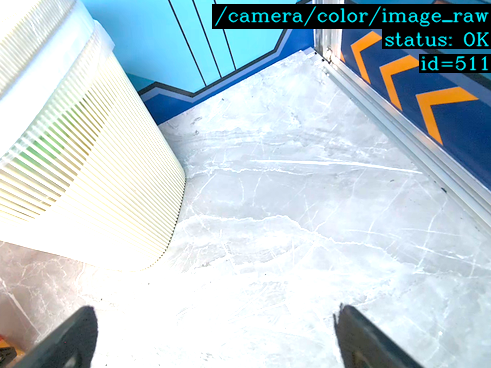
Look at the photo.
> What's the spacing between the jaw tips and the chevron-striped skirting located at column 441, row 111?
426 millimetres
